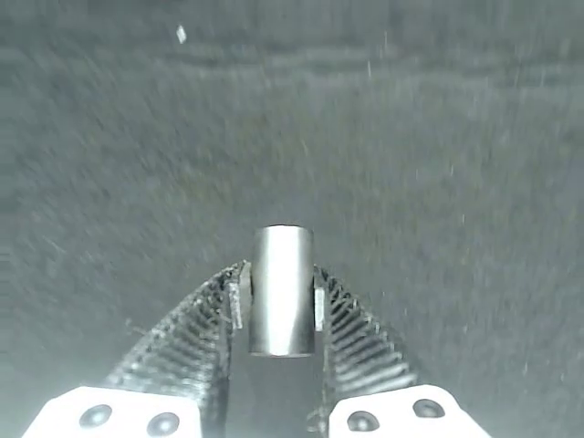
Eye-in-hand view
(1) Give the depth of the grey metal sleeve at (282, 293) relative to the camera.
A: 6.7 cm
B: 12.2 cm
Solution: B
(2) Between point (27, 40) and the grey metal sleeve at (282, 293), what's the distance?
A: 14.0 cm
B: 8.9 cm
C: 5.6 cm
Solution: A
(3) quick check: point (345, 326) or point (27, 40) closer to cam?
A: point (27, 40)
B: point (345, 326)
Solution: B
